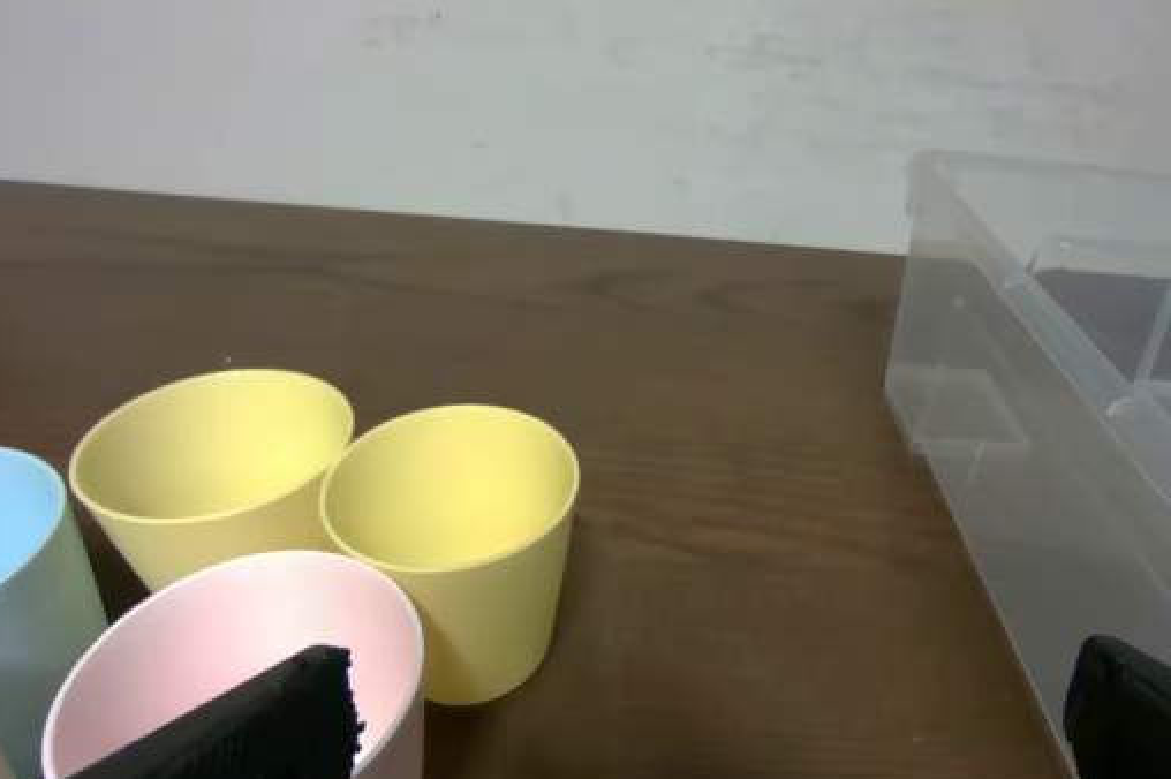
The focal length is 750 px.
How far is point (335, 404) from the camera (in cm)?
26.0
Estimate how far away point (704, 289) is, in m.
0.537
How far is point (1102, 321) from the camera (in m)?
0.452
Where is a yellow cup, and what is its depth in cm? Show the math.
Position in the image: (452, 485)
Opposite edges: (405, 416), (545, 649)
Span in pixels = sqrt((545 - 405)^2 + (649 - 416)^2) = 272 px
Real span ≈ 9.5 cm
Distance from the camera = focal length * real span / span in pixels = 750 * 9.5 / 272 = 26.2 cm
